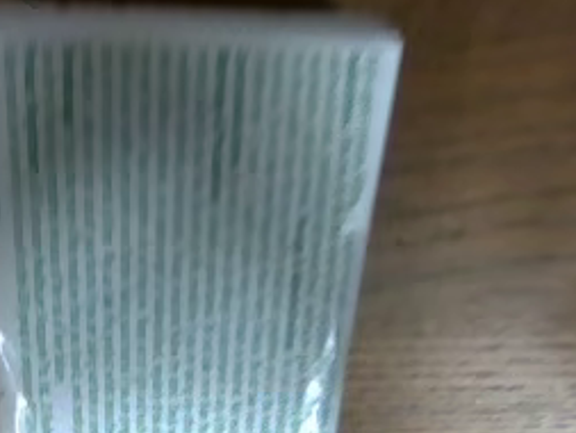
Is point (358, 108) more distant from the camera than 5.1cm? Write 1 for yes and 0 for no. 1
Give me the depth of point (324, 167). 9.3cm
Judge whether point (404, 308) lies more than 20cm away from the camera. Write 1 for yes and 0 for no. 0
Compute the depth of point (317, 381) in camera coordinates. 10.2cm
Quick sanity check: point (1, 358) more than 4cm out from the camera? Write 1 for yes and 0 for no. 1
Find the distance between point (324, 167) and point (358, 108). 0.8cm
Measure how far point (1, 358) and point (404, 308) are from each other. 6.9cm
